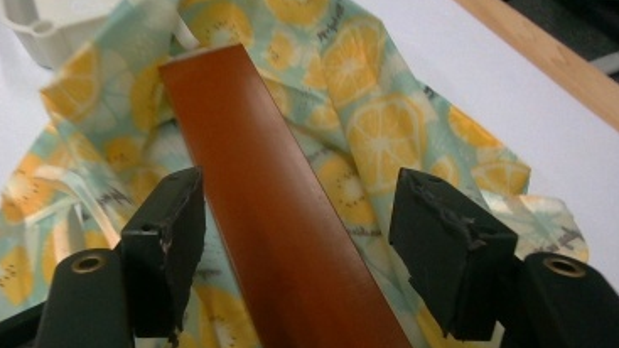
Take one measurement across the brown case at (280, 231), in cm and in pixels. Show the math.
Real size ~ 4.7 cm
Opposite edges: (231, 259), (329, 204)
Size in the image = sqrt((329 - 231)**2 + (259 - 204)**2) = 112 px
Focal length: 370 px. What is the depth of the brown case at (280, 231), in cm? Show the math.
Distance from the camera = focal length * real size / size in the image = 370 * 4.7 / 112 = 15.5 cm
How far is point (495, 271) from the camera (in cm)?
6.9
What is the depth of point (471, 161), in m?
0.204
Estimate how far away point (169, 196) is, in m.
0.085
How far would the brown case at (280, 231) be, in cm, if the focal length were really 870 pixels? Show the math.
Distance from the camera = focal length * real size / size in the image = 870 * 4.7 / 112 = 36.5 cm
